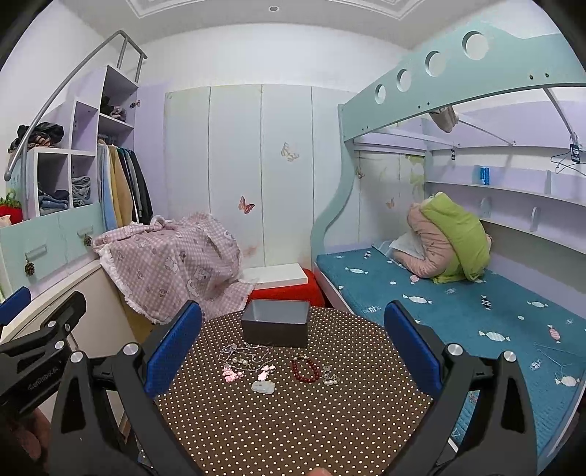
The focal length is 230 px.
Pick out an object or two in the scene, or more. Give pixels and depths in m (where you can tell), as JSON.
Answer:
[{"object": "pale jade-like pendant", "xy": [263, 387], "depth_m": 0.337}, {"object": "round bench", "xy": [293, 432], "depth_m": 0.247}, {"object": "red bead bracelet", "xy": [304, 369]}, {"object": "silvery pearl necklace", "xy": [243, 357]}, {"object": "pink checked blanket", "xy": [172, 267], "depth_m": 0.908}, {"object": "dark rectangular box", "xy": [275, 328], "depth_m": 0.446}]

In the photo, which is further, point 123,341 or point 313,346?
point 123,341

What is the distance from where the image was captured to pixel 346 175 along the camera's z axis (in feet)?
5.65

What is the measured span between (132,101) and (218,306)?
170.2 cm

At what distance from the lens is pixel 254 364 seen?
40.4 cm

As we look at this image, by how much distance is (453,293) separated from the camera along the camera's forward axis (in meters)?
1.06

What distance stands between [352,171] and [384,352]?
155.5 centimetres

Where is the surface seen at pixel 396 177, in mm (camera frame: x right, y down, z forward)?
(917, -541, 1813)

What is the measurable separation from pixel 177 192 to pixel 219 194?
0.33 metres

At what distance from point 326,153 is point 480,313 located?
152.8 centimetres

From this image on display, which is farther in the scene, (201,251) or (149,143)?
(149,143)

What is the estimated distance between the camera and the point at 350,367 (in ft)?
1.25

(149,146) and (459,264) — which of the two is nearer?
(459,264)

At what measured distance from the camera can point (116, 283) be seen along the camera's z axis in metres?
0.86

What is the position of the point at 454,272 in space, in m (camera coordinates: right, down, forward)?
(1.025, 0.213, 1.159)

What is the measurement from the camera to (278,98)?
150.9cm

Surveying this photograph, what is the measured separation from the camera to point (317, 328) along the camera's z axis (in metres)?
0.52

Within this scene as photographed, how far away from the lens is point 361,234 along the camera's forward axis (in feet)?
6.16
